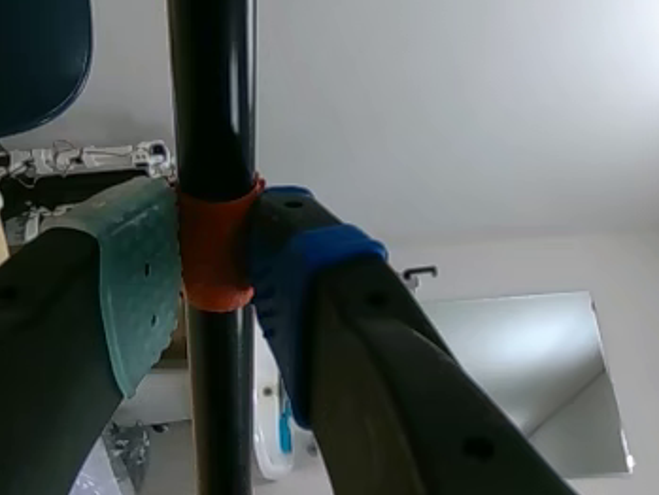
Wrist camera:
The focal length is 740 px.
Measured from the camera, the closer of pixel <618, 414> and pixel <635, 50> is pixel <635, 50>.
Pixel <523, 248> and pixel <603, 131> differ in depth, and the closer of them is pixel <603, 131>.
Relative to pixel <202, 358>, pixel <561, 420> is further back by 2.4 metres.
The image puts pixel <588, 444> at a depth of 2.5 metres.
The straight-line distance between pixel <588, 444> and pixel <561, 420> is 0.1 metres.
The straight-line distance between pixel <523, 248> and pixel <603, 131> is 0.6 metres.
